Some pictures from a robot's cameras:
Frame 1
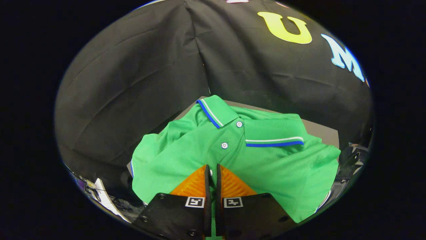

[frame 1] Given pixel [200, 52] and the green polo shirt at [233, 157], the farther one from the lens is pixel [200, 52].
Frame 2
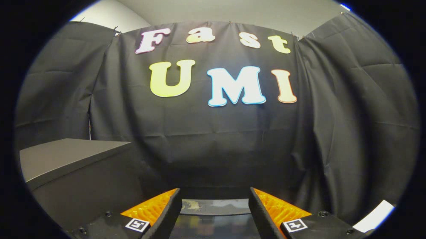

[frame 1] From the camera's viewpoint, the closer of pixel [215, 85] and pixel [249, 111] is pixel [249, 111].
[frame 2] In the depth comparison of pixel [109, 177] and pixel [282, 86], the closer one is pixel [109, 177].
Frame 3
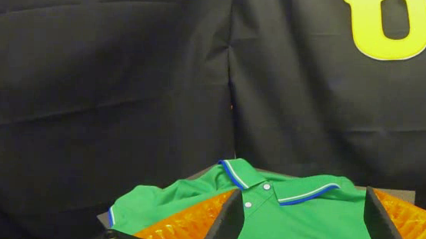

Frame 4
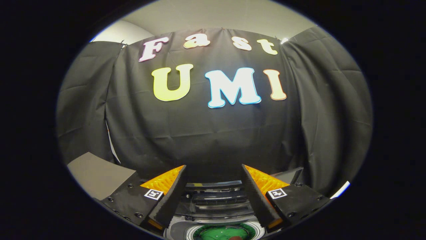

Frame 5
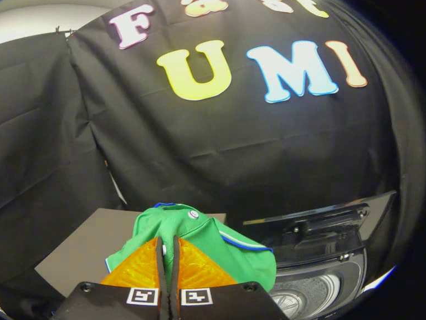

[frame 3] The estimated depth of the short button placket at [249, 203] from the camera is 302 millimetres.
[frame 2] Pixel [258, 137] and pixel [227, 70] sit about 532 millimetres from each other.
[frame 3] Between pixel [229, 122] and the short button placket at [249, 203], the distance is 739 millimetres.
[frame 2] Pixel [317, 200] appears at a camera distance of 560 millimetres.
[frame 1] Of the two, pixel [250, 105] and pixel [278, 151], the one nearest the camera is pixel [278, 151].
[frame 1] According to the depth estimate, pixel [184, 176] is 127 millimetres from the camera.
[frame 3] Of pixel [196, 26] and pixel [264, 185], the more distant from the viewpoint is pixel [196, 26].
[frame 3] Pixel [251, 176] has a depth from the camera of 343 millimetres.
